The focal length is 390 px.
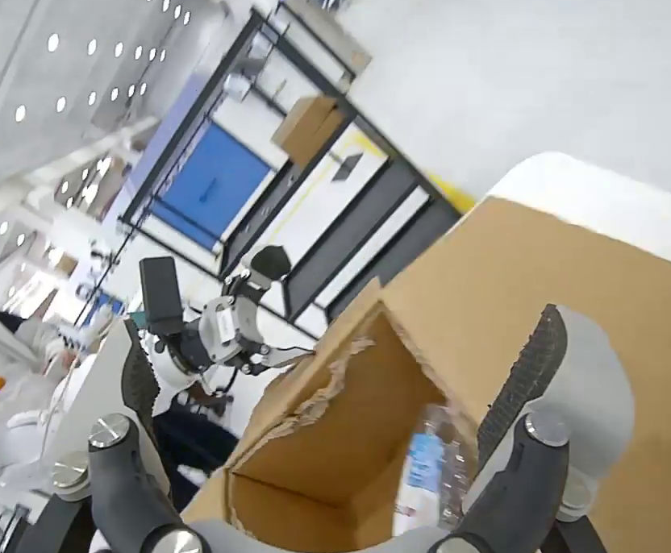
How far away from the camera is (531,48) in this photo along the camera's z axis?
6.223 feet

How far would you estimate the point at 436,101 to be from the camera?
243.6 cm

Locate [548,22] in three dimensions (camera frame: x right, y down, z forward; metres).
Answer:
(1.038, -1.246, 1.896)

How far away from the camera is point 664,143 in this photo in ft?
3.513

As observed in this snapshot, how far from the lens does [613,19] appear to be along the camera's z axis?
1520mm

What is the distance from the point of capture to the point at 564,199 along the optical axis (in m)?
0.429

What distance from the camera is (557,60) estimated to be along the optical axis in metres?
1.687

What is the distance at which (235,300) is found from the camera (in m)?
0.415

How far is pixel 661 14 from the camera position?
132.5 centimetres

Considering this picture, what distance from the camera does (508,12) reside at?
2318 millimetres

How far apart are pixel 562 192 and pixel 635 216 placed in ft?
0.317

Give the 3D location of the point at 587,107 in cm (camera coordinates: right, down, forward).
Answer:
(90.1, -60.9, 139.1)

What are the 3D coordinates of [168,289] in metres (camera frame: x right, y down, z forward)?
(-0.155, 0.013, 0.348)
